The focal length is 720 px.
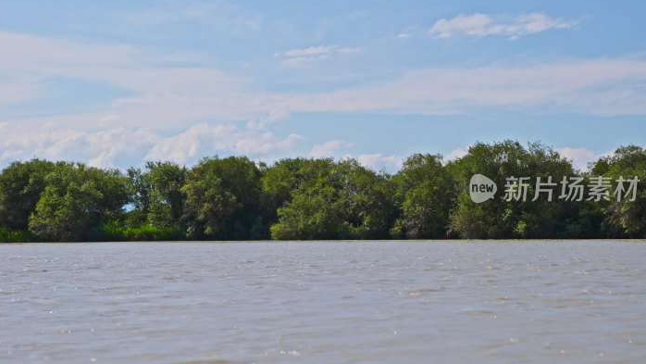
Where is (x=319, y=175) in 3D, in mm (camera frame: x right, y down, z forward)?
(-352, -692, 76900)

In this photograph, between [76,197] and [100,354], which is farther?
[76,197]

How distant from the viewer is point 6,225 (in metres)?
73.8

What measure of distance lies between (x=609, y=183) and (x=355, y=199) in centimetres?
2294

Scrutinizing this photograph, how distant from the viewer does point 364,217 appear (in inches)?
2785

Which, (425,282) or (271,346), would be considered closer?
(271,346)

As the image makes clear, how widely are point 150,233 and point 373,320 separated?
6622 cm

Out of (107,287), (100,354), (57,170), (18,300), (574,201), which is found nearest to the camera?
(100,354)

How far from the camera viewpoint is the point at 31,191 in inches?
2954

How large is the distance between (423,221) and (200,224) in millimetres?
24190

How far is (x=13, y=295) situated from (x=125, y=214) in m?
65.7

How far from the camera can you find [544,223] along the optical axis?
206 feet

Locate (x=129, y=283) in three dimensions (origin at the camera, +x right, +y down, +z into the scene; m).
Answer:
(-4.54, 2.38, 16.68)

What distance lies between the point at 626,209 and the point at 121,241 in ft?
155

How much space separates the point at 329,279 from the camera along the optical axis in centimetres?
1724

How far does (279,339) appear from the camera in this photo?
337 inches

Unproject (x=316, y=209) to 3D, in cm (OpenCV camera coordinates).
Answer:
(-59, 270, 6980)

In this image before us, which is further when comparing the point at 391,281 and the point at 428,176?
the point at 428,176

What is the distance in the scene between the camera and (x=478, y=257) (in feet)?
93.7

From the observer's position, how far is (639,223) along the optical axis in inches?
2345

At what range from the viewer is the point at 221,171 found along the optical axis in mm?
77068

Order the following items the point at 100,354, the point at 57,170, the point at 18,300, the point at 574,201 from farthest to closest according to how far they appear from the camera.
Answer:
the point at 57,170
the point at 574,201
the point at 18,300
the point at 100,354

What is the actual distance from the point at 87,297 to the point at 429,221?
5535 centimetres
